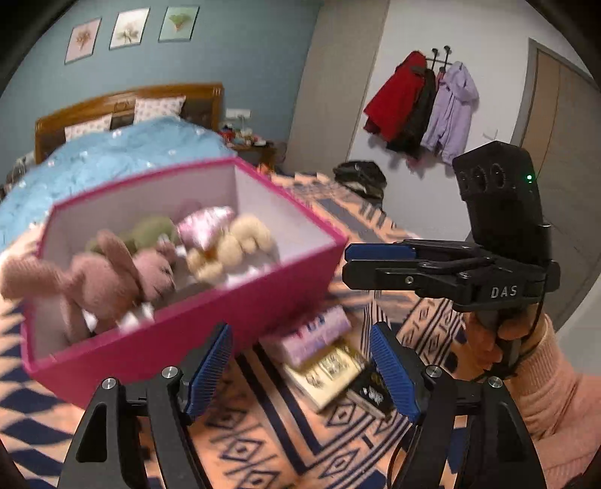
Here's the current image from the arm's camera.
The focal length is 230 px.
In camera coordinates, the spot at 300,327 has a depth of 207 mm.
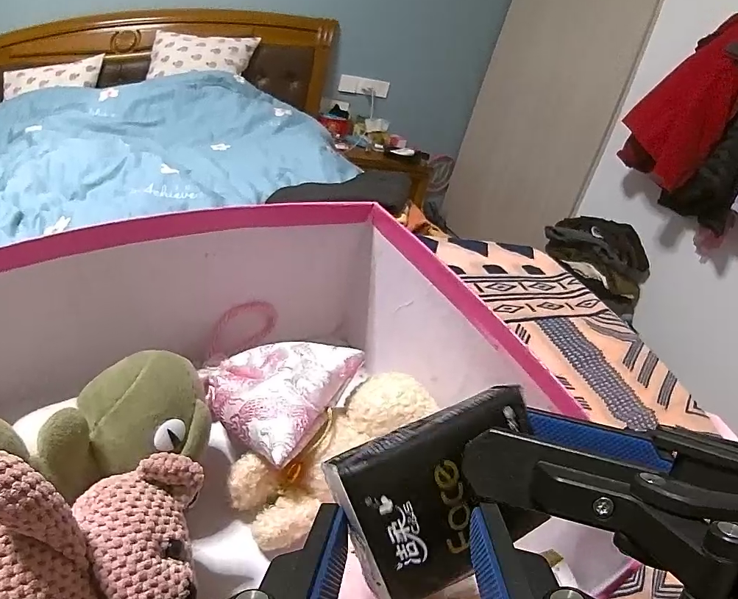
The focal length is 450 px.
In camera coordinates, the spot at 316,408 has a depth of 209 mm.
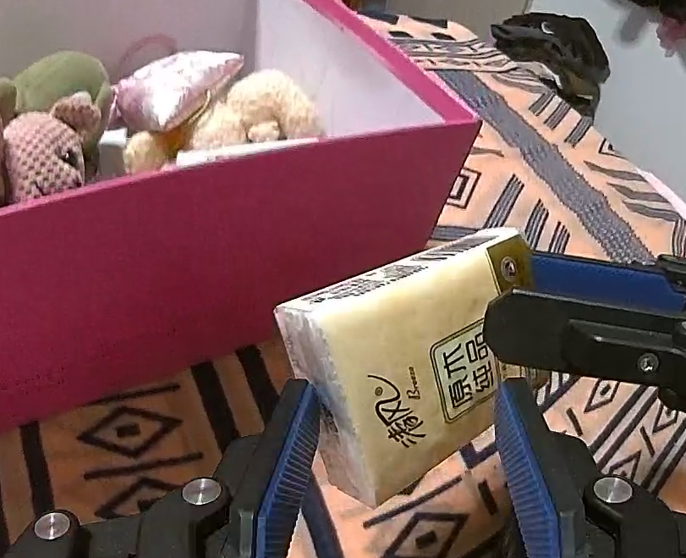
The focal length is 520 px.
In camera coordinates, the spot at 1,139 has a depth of 181 mm.
